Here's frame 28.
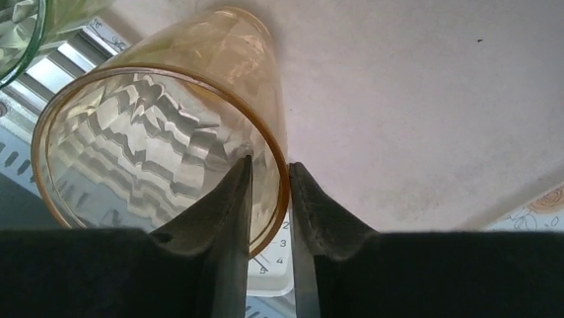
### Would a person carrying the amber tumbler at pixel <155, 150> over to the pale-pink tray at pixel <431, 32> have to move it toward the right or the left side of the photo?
right

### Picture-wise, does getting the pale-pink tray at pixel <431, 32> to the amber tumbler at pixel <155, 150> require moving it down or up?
down

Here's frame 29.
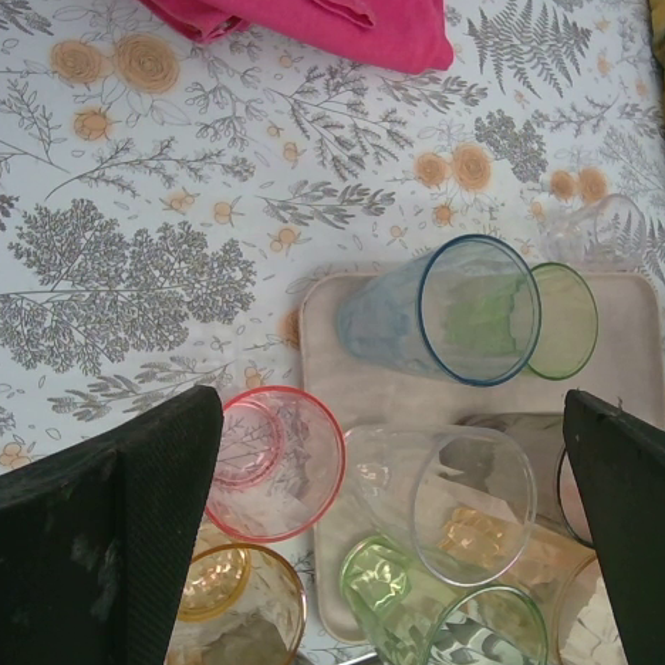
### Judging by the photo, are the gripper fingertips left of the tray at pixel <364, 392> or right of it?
right

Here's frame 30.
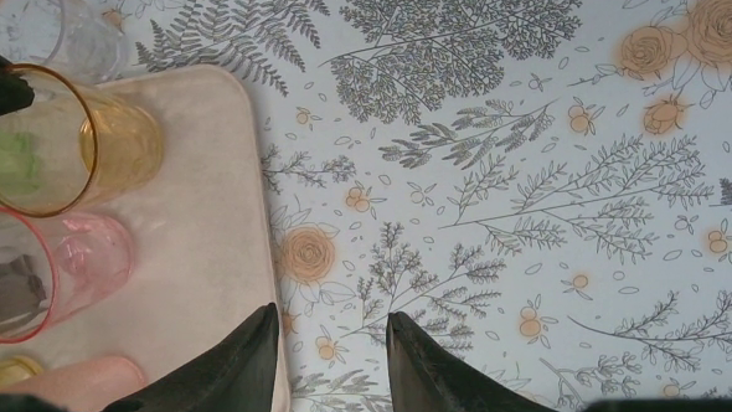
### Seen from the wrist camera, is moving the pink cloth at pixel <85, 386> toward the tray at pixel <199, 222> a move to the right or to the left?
right

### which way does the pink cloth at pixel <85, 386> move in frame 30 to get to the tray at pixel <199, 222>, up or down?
up

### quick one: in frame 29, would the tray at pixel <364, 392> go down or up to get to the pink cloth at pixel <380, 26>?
up

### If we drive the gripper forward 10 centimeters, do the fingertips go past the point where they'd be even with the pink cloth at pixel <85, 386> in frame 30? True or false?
true

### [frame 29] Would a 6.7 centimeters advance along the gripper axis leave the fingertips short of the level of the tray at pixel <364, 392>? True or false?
true

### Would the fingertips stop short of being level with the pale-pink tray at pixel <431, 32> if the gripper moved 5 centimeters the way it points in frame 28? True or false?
true

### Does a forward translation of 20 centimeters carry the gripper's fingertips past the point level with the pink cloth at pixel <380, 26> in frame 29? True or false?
false

